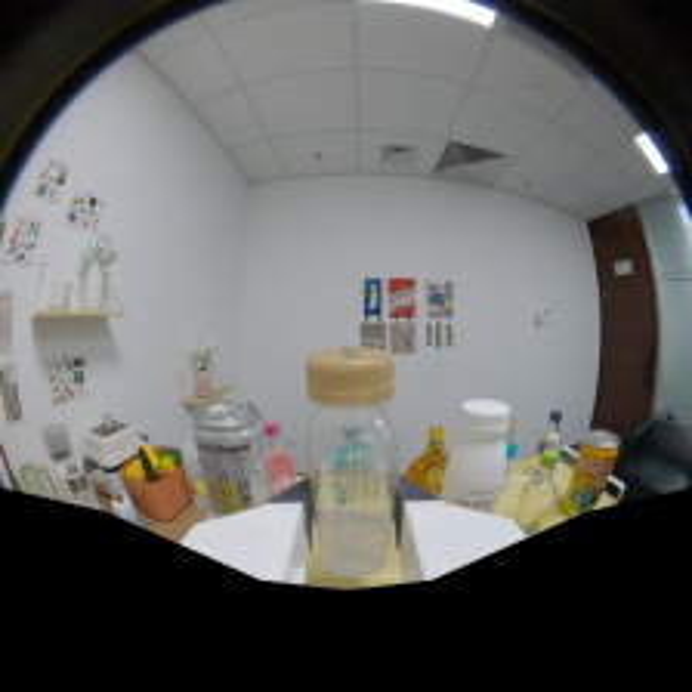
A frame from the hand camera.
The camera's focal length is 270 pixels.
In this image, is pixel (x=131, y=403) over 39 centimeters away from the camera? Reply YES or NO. YES
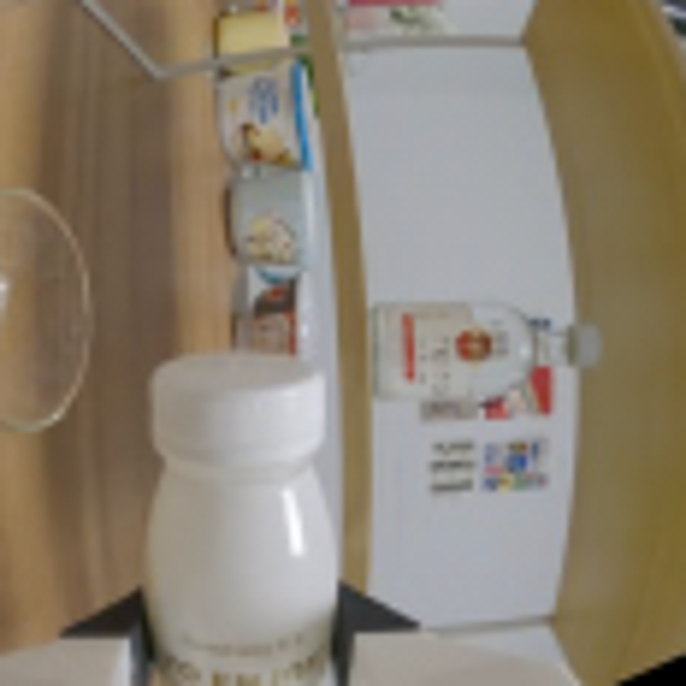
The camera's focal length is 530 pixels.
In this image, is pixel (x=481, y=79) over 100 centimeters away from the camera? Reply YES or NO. YES
